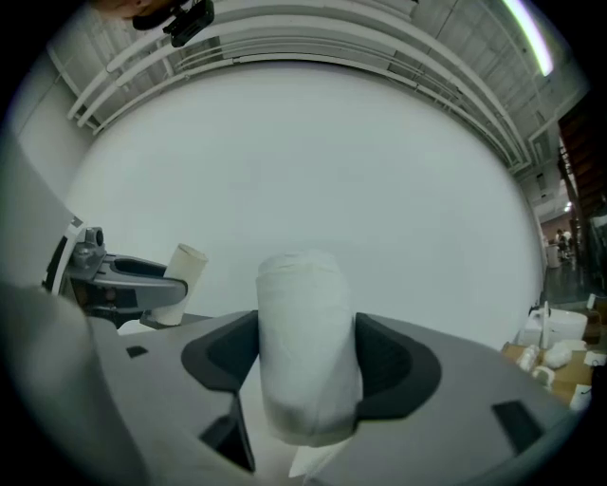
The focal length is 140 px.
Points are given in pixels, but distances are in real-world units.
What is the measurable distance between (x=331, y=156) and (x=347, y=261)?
27.7 cm

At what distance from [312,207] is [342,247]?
10.7 cm

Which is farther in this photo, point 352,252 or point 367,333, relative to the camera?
point 352,252

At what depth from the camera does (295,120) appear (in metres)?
0.38

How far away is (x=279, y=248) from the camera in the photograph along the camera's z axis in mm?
280

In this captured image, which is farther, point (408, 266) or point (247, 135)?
point (247, 135)

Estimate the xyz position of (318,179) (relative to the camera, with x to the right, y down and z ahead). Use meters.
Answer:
(0.030, -0.147, 0.324)

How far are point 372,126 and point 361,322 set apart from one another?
58.7 centimetres

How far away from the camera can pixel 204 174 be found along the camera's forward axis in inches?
12.41

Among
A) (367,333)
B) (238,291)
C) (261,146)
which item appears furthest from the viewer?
(261,146)

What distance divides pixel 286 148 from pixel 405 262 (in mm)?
414

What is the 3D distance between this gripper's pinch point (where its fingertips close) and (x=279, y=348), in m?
0.04

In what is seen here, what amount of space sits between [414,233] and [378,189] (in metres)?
0.14

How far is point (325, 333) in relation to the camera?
73 mm

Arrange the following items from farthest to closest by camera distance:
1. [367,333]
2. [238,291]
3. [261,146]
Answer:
[261,146] → [238,291] → [367,333]

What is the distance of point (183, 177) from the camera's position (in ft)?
1.02

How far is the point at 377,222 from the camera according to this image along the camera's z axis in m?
0.31

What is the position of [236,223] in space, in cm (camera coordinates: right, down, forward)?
(-14.7, -3.9, 28.8)

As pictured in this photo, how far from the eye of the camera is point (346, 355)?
0.07 metres

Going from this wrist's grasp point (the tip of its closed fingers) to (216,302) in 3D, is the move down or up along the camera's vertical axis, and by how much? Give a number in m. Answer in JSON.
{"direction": "down", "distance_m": 0.069}

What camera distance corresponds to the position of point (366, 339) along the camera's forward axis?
0.07m

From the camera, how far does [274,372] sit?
6.7cm

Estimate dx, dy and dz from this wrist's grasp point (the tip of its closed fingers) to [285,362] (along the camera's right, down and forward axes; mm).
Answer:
(-4, 15, -40)

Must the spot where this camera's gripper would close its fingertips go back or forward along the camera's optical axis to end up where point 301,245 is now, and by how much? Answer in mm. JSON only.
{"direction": "forward", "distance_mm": 177}

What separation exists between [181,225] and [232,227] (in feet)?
0.47

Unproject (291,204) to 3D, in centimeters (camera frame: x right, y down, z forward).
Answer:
(-3.0, -8.1, 30.4)

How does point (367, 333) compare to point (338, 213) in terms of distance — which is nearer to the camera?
point (367, 333)
